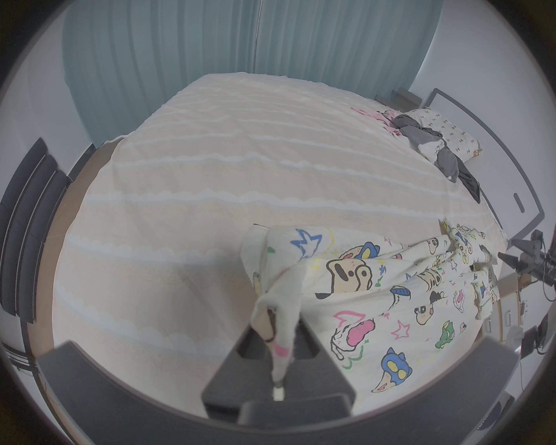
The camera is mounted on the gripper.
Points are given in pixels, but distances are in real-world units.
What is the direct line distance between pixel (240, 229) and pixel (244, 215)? 1.7 cm
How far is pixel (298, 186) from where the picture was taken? 19.6 cm
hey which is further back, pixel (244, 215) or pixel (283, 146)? pixel (283, 146)
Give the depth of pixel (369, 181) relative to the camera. 23.1 cm
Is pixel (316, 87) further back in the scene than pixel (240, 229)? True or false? true
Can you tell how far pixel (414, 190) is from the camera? 25.3 cm
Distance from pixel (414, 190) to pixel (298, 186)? 27.9 cm
